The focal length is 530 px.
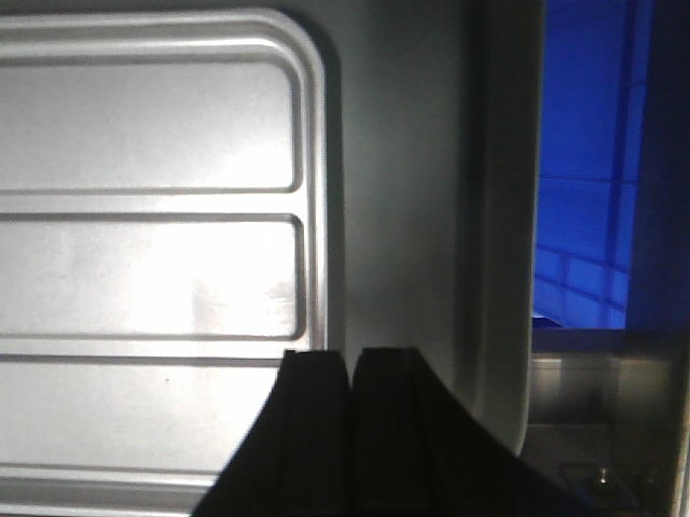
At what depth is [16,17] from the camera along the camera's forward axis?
15.4 cm

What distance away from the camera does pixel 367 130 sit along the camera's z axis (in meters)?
0.168

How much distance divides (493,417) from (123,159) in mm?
150

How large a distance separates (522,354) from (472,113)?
8.2 cm

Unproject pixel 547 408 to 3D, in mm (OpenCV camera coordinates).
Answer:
(84, 70, 224)

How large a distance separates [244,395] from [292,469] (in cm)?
10.4

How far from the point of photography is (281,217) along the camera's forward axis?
0.166 metres

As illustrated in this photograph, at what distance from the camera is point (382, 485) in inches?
2.88

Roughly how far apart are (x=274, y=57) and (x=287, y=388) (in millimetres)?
101

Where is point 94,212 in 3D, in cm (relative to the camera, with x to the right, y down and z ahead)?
(-7.9, -0.9, 16.8)

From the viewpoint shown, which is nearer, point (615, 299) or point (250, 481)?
point (250, 481)

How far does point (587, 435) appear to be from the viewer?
219 millimetres

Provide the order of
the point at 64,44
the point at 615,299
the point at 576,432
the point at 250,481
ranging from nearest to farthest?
the point at 250,481, the point at 64,44, the point at 576,432, the point at 615,299

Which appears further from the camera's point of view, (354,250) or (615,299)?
(615,299)

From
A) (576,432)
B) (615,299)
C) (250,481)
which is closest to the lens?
(250,481)

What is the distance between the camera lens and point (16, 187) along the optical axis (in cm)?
16.7

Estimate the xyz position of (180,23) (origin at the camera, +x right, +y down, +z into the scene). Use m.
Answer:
(-0.047, -0.062, 0.152)

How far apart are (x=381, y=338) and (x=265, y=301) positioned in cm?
4.1

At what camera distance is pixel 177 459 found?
18.0 centimetres

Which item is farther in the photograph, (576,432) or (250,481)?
(576,432)

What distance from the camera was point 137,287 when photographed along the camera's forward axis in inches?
6.77

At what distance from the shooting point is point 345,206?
0.173 m

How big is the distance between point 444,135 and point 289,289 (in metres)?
0.069
